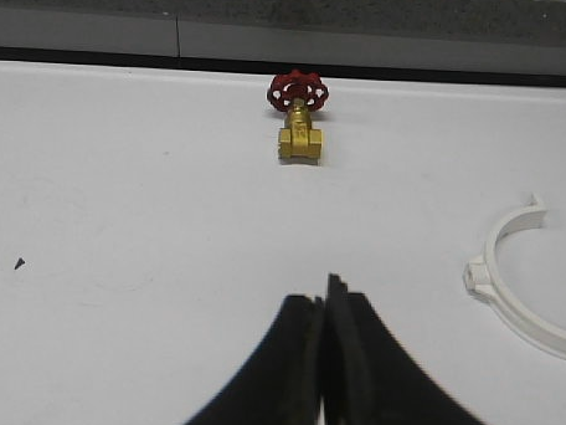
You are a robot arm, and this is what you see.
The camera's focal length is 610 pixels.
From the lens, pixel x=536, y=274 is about 43.2 cm away.
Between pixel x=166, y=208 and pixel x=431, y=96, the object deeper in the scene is pixel x=431, y=96.
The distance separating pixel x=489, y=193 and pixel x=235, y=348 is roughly 24.5 cm.
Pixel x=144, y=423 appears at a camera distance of 34.5 cm.
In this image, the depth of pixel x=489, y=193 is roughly 48.6 cm.
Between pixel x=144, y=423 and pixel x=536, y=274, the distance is 28.2 cm.
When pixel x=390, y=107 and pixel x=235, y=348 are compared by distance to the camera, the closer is pixel x=235, y=348.
